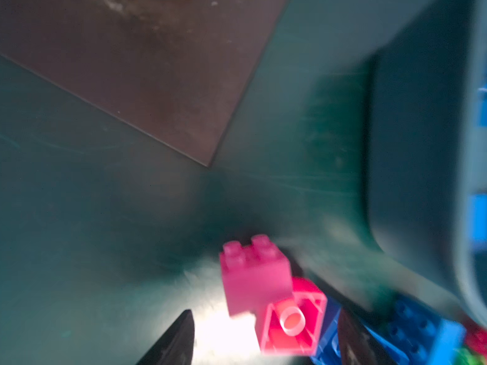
As the camera sees it, on which side, left or right, is the blue brick at x=415, y=322 free to be touched without a sideways swipe also catching the overturned pink brick at x=293, y=325? Answer in JSON.
Answer:
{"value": "right"}
If you widened the canvas to add room next to the blue brick at x=415, y=322 on the side away from the upright pink brick at x=254, y=276, which edge would you extend, right or left? Answer in JSON.
Answer:
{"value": "right"}
